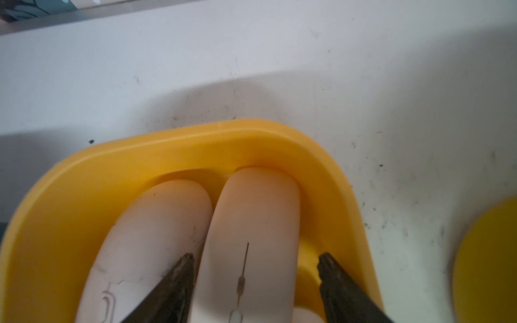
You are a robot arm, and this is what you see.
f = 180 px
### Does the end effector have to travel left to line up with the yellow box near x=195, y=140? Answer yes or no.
Yes

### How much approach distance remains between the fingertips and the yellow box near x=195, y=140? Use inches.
It's 0.9 inches.

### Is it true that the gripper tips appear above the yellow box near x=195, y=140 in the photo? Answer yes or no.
No.

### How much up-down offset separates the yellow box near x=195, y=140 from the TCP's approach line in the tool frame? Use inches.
Nudge it 2.2 inches up.

